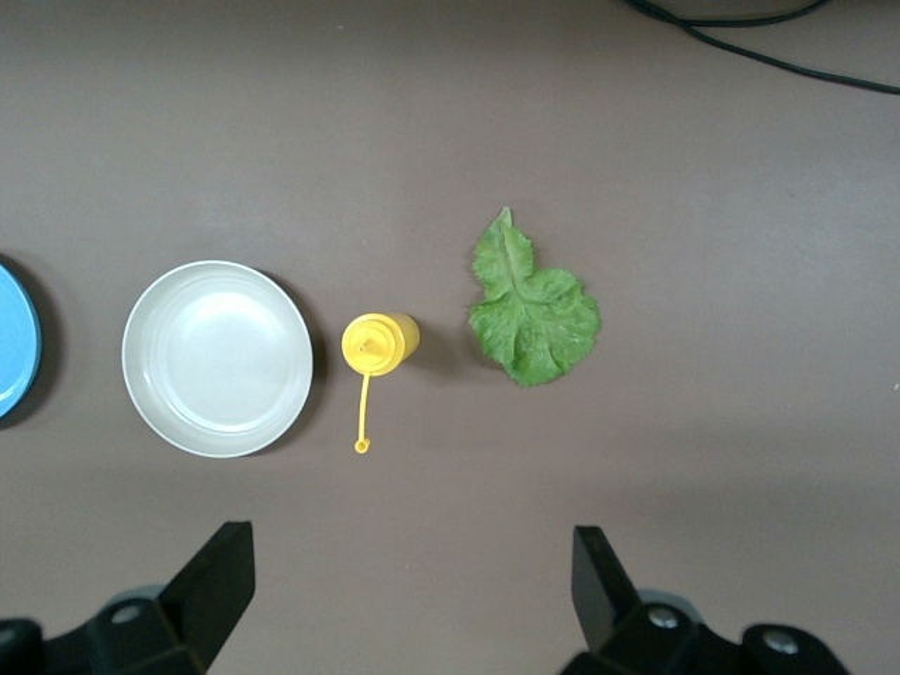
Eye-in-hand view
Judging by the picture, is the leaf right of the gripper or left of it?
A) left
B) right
B
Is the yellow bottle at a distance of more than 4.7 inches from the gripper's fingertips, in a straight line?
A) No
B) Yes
B
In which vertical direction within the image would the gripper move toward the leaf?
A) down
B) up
B
